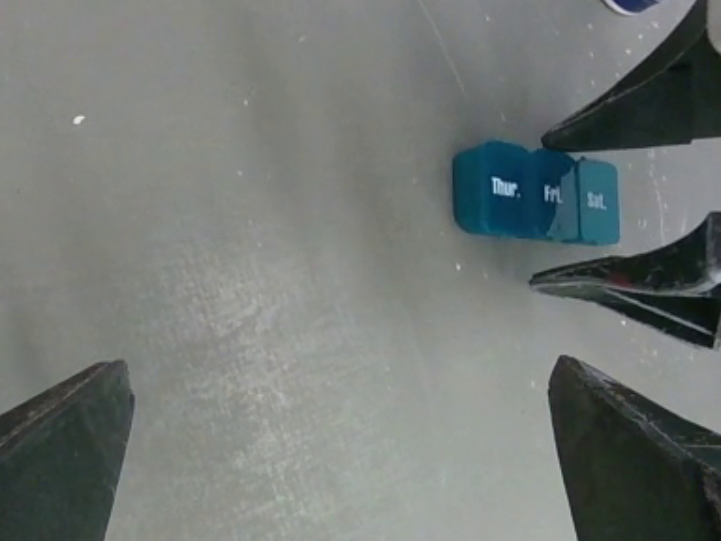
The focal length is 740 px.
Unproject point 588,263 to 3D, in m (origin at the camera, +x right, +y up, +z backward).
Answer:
(0.092, 0.003, -0.301)

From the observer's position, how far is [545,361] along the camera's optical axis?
0.35m

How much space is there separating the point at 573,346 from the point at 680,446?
0.883 feet

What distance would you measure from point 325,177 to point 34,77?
4.44 inches

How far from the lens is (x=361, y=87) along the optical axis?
31.0 cm

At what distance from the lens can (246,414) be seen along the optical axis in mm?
268

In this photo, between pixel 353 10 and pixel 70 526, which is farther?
pixel 353 10

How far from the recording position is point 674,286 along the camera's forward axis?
0.26m

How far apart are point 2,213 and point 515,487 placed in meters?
0.24

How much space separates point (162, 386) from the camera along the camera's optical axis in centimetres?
25.2

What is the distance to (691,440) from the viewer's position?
4.06 inches

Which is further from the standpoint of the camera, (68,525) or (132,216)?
(132,216)

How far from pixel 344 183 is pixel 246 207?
0.04m

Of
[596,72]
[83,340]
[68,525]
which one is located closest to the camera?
[68,525]

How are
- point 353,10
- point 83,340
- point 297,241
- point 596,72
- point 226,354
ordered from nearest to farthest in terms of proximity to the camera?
point 83,340
point 226,354
point 297,241
point 353,10
point 596,72

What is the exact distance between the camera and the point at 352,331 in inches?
11.64

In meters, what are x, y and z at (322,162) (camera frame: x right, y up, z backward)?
(-0.016, 0.043, -0.296)

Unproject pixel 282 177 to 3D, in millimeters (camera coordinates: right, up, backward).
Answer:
(-31, 36, -286)

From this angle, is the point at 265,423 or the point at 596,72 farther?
the point at 596,72

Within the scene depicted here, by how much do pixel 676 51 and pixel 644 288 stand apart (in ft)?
0.29

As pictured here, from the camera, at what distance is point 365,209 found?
0.30m

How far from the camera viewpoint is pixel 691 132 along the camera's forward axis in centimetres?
31.9

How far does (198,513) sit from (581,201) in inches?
8.41
